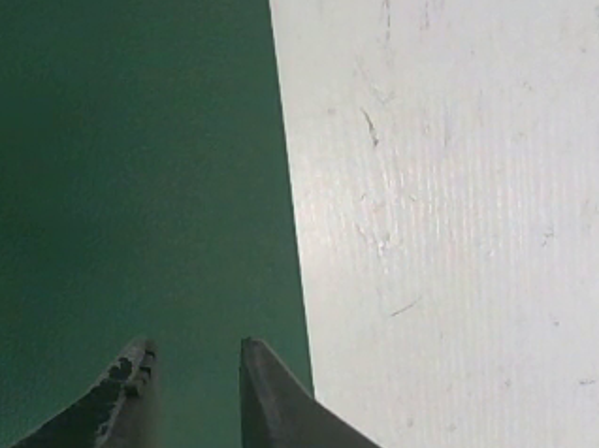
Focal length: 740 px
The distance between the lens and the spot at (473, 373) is 29.5 cm.
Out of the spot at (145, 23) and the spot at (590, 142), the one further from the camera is the spot at (590, 142).
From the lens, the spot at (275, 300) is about 26.4 cm away.
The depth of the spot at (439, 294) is 28.7 cm.
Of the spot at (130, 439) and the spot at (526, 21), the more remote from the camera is the spot at (526, 21).
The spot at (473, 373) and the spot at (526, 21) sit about 13.5 cm from each other.
